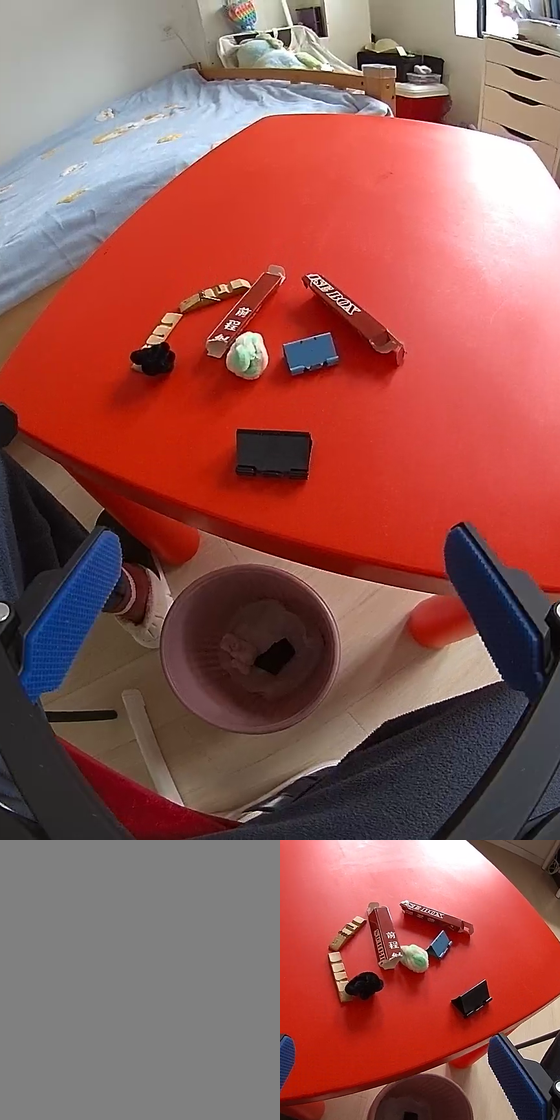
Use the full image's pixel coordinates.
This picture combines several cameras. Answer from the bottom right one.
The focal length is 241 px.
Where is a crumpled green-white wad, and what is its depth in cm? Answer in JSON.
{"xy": [414, 958], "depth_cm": 23.9}
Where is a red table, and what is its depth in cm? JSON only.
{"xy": [319, 871], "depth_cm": 33.1}
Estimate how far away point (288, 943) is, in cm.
24.7
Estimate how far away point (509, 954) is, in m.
0.292
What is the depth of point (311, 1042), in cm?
19.2
